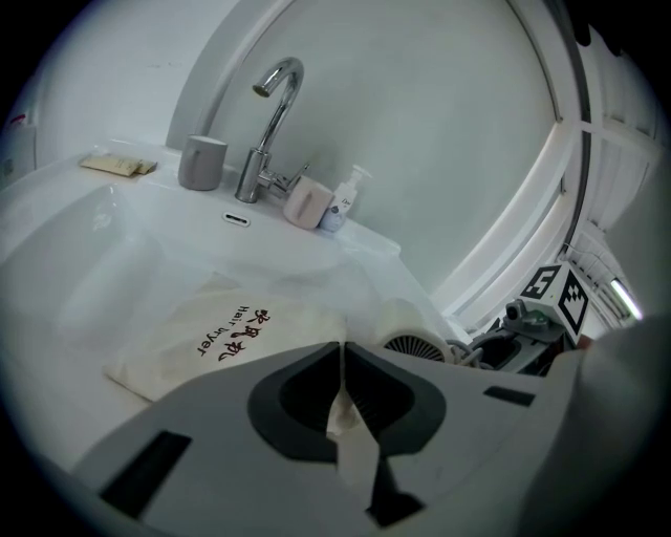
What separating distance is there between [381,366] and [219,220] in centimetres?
34.1

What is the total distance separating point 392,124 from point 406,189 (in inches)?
9.81

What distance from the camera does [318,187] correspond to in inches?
11.33

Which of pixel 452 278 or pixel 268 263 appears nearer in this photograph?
pixel 268 263

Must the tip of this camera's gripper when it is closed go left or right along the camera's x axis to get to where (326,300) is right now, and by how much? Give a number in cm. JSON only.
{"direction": "left", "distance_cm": 4.0}

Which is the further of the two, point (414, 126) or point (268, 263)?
point (414, 126)

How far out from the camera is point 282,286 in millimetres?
351

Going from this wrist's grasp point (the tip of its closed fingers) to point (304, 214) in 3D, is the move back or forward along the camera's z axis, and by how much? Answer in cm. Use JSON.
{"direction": "forward", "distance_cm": 19.5}

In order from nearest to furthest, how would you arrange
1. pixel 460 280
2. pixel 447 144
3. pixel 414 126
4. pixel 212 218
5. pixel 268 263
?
pixel 212 218, pixel 268 263, pixel 414 126, pixel 447 144, pixel 460 280

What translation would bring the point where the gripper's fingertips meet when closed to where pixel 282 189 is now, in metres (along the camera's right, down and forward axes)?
(-0.125, -0.212, 0.185)

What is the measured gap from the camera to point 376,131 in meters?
0.41

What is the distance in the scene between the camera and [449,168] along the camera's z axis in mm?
537

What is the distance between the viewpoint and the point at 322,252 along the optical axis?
36.7 centimetres

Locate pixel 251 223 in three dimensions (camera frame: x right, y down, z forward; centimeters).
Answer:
(-17.4, -8.4, 28.3)

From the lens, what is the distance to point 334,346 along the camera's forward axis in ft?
0.32

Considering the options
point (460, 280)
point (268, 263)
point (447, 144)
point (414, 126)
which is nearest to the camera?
point (268, 263)

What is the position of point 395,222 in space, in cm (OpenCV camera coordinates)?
(24.7, -19.2, 65.8)

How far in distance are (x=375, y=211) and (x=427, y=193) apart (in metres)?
0.25

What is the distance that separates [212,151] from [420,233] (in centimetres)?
82.7

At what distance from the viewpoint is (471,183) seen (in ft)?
1.97

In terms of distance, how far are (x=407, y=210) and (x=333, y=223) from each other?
0.42 m

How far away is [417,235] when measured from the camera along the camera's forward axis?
73.5 cm

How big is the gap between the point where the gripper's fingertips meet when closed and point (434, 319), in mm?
342

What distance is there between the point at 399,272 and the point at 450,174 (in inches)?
20.66

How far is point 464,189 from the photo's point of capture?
0.62 m

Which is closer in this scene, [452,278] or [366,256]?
[366,256]

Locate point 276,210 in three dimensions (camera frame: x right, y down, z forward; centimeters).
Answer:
(-14.1, -12.5, 32.7)
